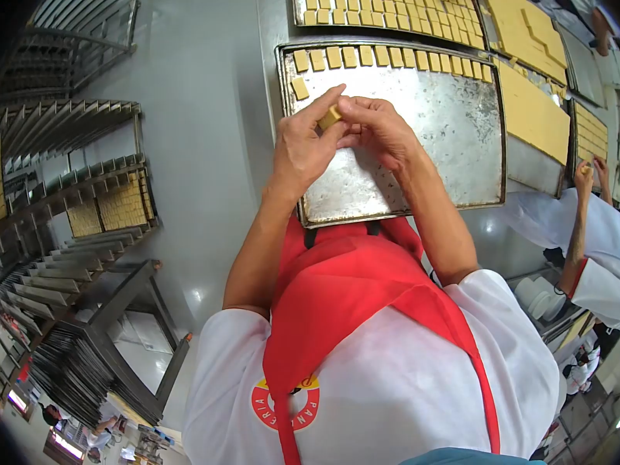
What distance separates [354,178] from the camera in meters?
0.401

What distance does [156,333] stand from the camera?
135.2cm

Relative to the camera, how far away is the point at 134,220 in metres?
1.080

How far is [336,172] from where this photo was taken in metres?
0.398

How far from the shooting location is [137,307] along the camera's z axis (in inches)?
51.34

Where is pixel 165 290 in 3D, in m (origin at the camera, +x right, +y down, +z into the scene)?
(-1.086, 0.422, 1.507)

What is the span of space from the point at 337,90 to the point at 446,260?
11.84 inches

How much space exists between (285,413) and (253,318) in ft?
0.504

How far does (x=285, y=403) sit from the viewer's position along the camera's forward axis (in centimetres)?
17.1

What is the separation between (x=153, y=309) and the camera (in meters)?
1.344

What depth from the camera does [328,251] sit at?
40.2cm

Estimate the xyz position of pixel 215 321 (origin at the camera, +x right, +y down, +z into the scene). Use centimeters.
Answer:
(-12.9, 11.8, 28.8)

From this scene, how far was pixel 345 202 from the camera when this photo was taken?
0.412 meters

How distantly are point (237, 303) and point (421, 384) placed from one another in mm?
271

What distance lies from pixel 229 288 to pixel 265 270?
7.3 cm

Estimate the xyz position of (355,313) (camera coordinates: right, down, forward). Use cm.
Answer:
(3.9, 6.9, 19.4)
